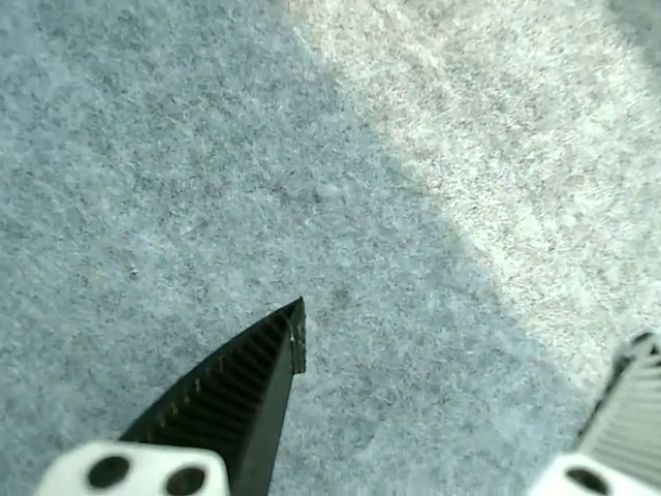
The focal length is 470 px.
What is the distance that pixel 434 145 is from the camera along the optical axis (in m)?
0.145

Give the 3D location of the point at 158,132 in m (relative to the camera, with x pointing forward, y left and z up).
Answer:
(0.140, 0.052, 0.034)

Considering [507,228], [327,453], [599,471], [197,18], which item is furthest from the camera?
[327,453]

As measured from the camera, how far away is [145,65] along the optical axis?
13.4cm

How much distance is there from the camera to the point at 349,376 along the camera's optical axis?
0.170 meters

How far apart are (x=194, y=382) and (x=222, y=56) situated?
3.59 inches

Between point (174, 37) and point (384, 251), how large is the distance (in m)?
0.090

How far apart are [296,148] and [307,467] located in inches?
4.85

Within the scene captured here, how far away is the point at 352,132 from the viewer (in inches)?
5.61

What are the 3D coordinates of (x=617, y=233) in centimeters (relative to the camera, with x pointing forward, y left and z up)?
(15.8, -9.6, 0.5)

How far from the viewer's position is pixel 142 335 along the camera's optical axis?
0.159 metres

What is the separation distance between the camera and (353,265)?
0.513 ft

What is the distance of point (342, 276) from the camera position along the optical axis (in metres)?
0.157

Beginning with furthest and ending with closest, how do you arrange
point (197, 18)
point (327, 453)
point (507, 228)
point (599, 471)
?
point (327, 453) → point (507, 228) → point (197, 18) → point (599, 471)

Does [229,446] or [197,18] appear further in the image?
[197,18]

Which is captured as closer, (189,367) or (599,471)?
(599,471)

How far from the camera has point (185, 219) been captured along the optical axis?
0.148 m

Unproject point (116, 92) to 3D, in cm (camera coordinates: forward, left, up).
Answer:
(13.5, 6.2, 4.5)

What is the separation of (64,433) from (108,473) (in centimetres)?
12.0

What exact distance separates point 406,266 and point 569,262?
0.056m

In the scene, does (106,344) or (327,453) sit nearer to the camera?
(106,344)

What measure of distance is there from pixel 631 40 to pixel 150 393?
193 mm

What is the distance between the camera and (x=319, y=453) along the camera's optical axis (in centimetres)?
18.1
